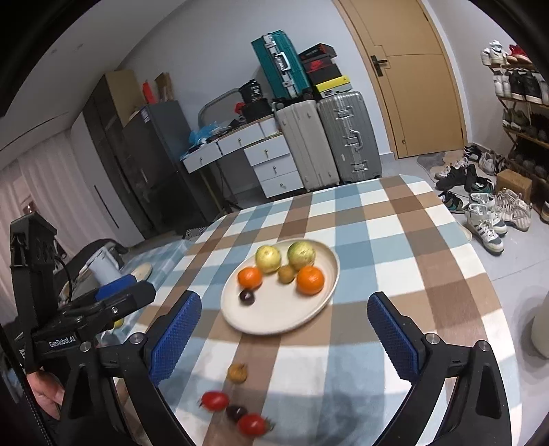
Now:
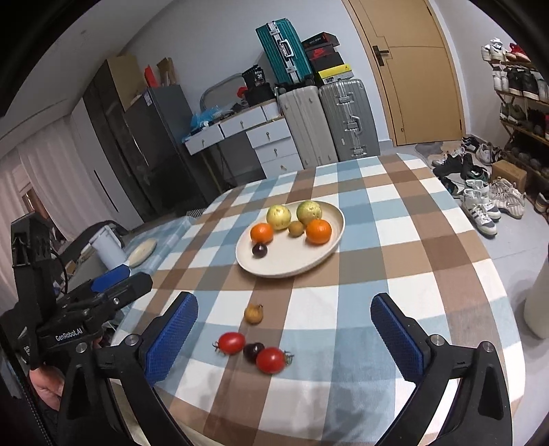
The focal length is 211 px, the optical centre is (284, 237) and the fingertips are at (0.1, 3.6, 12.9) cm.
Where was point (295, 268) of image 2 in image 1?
[281, 326]
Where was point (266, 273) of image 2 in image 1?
[250, 330]
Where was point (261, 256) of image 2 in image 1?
[248, 304]
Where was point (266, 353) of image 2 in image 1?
[248, 419]
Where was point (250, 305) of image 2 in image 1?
[234, 363]
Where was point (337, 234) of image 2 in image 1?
[331, 283]
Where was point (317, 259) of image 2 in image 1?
[306, 317]
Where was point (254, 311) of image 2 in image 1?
[237, 372]
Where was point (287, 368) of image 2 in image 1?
[268, 432]
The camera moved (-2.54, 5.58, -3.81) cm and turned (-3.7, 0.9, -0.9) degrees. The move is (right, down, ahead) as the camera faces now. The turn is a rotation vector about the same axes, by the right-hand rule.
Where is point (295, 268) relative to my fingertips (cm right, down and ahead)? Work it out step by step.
Match in image 1: (281, 326)
Lens distortion: too large to triangulate
Depth ~ 30.5 cm
Right of the camera = (x - centre x) * depth / focal length = (295 - 284) * 30.5 / 211 = 1.6 cm
Down from the camera = (y - centre y) * depth / focal length = (268 - 237) * 30.5 / 211 = 4.5 cm
Offset = (right, down, depth) - fingertips = (1.6, 4.5, 30.5) - (0.1, 3.6, 12.9) = (1.5, 0.9, 17.6) cm
If I closed now, would that point be between the fingertips? no
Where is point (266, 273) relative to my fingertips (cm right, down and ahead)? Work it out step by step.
Match in image 1: (250, 330)
Lens distortion: too large to triangulate
Depth ~ 31.7 cm
Right of the camera ~ -2.7 cm
Down from the camera ~ 5.6 cm
Offset = (right, down, depth) - fingertips = (-2.7, 5.6, 31.7) - (0.1, 3.6, 12.9) = (-2.8, 2.0, 18.8) cm
If I closed now, would that point be between the fingertips? no
